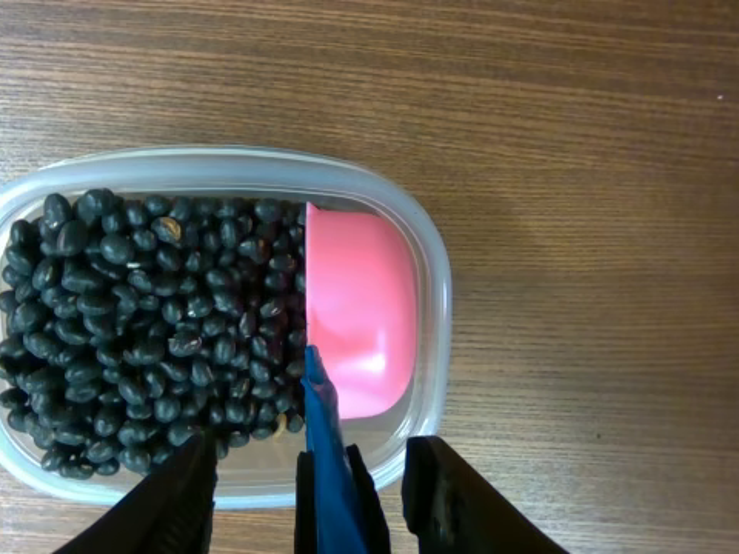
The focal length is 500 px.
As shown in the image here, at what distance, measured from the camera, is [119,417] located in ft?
0.540

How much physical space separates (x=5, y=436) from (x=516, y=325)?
8.67 inches

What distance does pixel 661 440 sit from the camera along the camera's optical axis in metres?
0.278

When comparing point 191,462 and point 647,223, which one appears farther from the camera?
point 647,223

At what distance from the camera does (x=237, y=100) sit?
0.217 meters

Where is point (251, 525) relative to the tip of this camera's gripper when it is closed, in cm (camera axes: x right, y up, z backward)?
(-5.1, -9.4, -15.8)

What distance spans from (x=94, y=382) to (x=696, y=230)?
27.8cm

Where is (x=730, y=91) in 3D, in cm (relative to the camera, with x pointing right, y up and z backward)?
(16.7, 8.7, -24.9)

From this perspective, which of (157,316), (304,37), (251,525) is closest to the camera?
(157,316)

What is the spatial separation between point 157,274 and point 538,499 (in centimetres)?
22.8

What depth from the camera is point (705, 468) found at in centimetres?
28.5

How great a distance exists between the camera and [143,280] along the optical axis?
160mm

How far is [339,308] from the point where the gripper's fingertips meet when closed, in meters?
0.058

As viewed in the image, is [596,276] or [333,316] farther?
[596,276]

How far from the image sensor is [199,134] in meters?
0.217

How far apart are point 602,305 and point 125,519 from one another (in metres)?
0.248

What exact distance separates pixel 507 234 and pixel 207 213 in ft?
0.468

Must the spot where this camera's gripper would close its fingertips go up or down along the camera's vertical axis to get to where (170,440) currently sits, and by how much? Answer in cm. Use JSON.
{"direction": "down", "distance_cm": 2.4}

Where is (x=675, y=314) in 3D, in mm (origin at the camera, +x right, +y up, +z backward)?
(152, -19, -266)

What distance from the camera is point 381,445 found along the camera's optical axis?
0.181 meters

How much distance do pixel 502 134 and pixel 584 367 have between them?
0.124m

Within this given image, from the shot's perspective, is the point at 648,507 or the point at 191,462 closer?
the point at 191,462

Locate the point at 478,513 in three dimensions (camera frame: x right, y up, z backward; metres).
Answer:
(0.014, -0.031, -0.066)

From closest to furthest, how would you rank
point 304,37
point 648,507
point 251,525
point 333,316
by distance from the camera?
point 333,316, point 304,37, point 251,525, point 648,507

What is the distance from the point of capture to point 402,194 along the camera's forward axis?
0.537 ft

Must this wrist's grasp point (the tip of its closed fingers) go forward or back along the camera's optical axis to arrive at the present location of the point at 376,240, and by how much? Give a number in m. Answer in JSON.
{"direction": "forward", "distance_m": 0.061}

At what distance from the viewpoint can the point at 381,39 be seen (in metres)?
0.222
